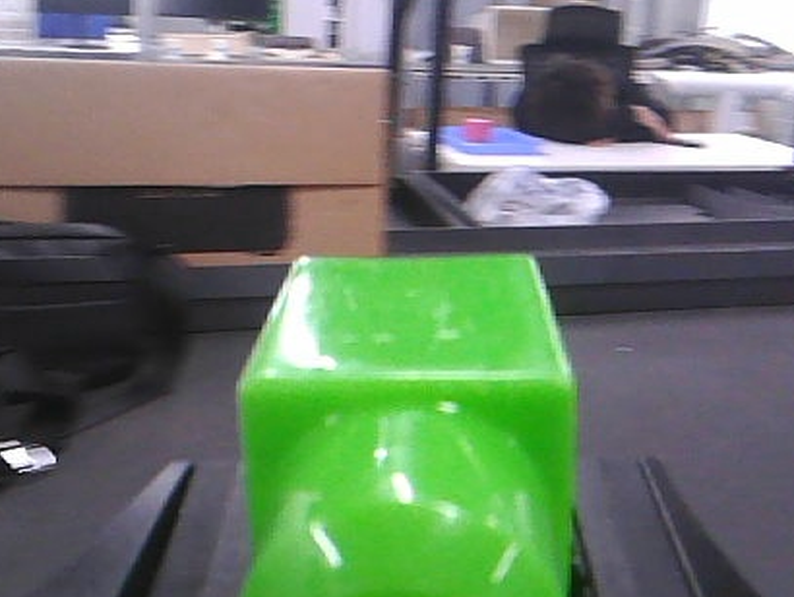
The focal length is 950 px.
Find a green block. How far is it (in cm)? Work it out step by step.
Position in the image: (405, 470)
Endpoints: (248, 506), (574, 506)
Apparent span = 574 - 248 = 326 px
Real span ≈ 3.1 cm
Distance = focal length · real span / apparent span = 950 · 3.1 / 326 = 9.0 cm
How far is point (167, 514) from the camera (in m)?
0.104
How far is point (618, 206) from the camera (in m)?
2.026
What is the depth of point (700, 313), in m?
1.159
